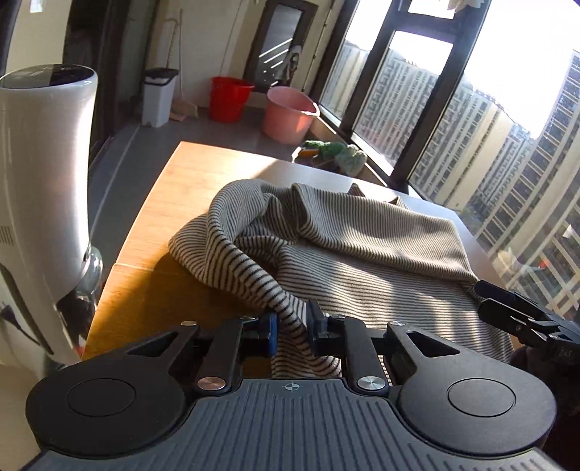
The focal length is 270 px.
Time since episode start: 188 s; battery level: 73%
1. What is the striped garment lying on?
The striped garment is lying on a wooden table.
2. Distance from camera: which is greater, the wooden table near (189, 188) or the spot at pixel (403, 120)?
spot at pixel (403, 120)
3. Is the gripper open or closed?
The gripper is open.
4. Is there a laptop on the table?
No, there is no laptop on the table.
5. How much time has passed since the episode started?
188 s have passed since the episode started.
